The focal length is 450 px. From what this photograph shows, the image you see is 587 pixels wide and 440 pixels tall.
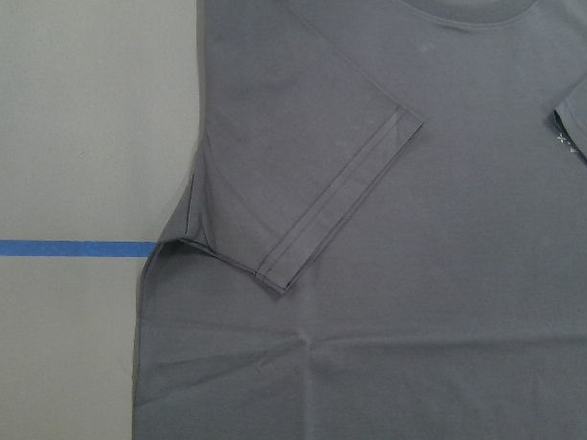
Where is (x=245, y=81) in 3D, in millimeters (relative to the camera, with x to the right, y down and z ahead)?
(-35, -103, 335)

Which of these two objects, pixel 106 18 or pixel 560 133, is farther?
pixel 560 133

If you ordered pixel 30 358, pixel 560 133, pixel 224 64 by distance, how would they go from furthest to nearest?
1. pixel 560 133
2. pixel 224 64
3. pixel 30 358

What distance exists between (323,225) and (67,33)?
22.9cm

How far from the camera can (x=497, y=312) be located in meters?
0.324

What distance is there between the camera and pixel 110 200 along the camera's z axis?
0.988 feet

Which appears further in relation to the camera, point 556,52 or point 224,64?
point 556,52

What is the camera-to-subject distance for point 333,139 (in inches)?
13.19

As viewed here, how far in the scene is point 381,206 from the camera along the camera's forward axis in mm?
329

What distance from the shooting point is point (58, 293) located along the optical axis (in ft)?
0.929

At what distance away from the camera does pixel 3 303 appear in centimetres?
27.7

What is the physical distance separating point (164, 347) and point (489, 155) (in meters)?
0.280

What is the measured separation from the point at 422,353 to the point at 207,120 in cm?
22.4

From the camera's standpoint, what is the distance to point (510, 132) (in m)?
0.360

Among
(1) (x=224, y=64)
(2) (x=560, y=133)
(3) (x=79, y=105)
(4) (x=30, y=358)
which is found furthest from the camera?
(2) (x=560, y=133)

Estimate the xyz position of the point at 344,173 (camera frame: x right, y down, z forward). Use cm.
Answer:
(3.7, -3.4, 33.0)

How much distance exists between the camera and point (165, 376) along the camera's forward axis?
11.07 inches

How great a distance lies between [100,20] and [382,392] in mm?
330

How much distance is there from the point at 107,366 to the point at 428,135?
0.918 ft

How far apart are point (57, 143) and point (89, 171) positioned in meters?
0.029

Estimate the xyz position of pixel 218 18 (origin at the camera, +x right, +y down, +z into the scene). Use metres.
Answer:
(-0.057, -0.153, 0.343)

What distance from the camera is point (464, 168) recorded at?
34.7 cm
